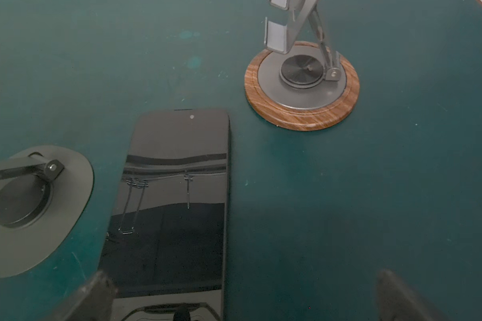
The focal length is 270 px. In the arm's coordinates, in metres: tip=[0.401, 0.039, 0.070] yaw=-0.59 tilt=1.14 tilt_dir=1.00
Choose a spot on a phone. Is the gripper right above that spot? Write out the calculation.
Phone: at (162, 257)
Going straight down, the gripper lands at: (243, 312)
Offset right in the image: about -0.046 m
Offset up in the image: about 0.026 m
Image right, in the arm's axes = (cos(yaw), sin(yaw)) = (cos(-0.59), sin(-0.59)) = (0.831, -0.556)
Image up, in the arm's axes = (-sin(yaw), cos(yaw)) = (0.556, 0.831)
Move = offset right * image right + offset up * image up = -0.046 * (0.831, -0.556) + 0.026 * (0.556, 0.831) = (-0.024, 0.047) m
New position = tip + move = (0.401, 0.039) + (-0.024, 0.047) = (0.377, 0.086) m
Length of the move = sqrt((-0.024)^2 + 0.047^2) = 0.053 m
Lined up (within 0.02 m)? 0.053 >= 0.02, so no
